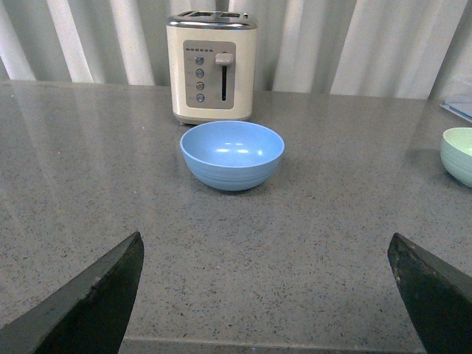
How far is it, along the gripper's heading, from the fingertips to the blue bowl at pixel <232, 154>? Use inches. 12.9 in from the fingertips.
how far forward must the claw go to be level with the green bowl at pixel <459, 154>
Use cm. The green bowl at pixel <459, 154> is 27.6 cm ahead.
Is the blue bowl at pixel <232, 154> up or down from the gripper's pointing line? For pointing at the blue bowl at pixel <232, 154>, the required vertical shift in the tool frame is down.
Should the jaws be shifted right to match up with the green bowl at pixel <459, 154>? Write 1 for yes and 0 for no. 1
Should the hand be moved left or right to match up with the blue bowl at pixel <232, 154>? Going by the photo, left.
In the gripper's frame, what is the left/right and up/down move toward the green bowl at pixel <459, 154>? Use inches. The sideways and vertical offset from the gripper's axis to the green bowl at pixel <459, 154> is 11.4 in to the right and 3.7 in down.
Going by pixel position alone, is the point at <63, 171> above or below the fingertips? The point at <63, 171> appears above the fingertips in the shot.
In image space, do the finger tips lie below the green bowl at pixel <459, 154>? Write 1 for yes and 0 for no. 1.
